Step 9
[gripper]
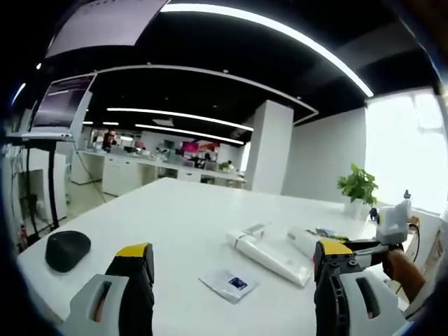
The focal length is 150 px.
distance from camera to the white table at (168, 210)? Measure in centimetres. 41 cm.
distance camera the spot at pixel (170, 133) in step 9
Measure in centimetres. 488 cm.
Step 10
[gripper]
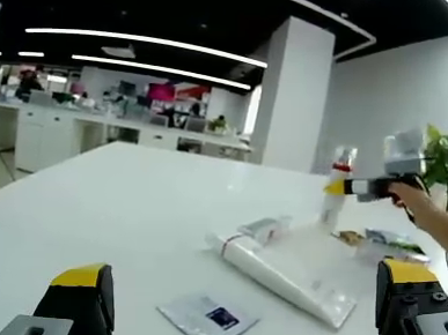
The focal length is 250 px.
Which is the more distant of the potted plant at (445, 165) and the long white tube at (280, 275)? The potted plant.
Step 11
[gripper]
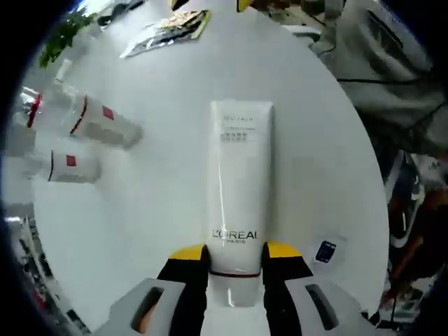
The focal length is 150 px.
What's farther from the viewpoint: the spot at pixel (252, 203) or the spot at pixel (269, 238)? The spot at pixel (269, 238).
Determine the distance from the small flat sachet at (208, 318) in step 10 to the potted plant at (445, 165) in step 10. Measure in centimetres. 109 cm.
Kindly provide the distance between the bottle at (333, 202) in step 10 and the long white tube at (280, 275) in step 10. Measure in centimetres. 23 cm.
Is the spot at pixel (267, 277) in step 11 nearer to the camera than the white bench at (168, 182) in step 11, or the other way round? The spot at pixel (267, 277) in step 11.
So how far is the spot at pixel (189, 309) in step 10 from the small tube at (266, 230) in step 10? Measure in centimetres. 18 cm.
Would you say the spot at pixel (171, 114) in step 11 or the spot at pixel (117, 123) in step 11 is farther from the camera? The spot at pixel (171, 114) in step 11.
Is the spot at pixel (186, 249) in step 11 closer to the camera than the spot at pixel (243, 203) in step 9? Yes.
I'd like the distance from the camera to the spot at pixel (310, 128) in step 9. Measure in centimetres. 325 cm.
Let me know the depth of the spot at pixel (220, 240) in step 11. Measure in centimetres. 10 cm.
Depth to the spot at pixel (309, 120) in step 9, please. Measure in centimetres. 327 cm.
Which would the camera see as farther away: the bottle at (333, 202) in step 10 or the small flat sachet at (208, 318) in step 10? The bottle.
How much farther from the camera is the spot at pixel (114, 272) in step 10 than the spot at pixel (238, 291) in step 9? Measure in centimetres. 4 cm.
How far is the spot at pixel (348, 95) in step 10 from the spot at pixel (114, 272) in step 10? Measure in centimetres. 396 cm.
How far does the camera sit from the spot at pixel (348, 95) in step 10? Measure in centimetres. 337 cm.
